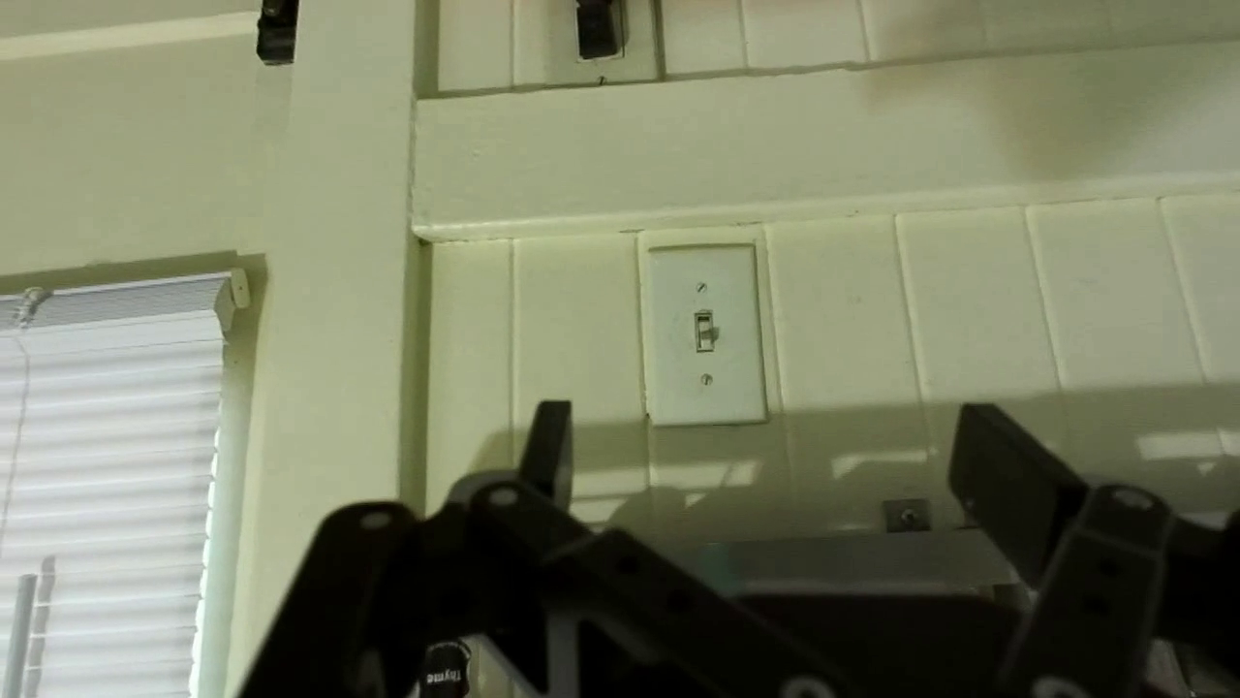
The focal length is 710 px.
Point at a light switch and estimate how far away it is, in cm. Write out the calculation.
Pixel: (699, 294)
Edge pixels: (699, 246), (707, 424)
Span in pixels = √((707 - 699)² + (424 - 246)²) = 178 px
Actual span ≈ 11.6 cm
Distance from the camera = focal length · actual span / span in pixels = 710 · 11.6 / 178 = 46.3 cm
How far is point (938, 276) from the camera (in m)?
0.447
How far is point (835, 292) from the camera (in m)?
0.450
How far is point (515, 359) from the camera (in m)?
0.457
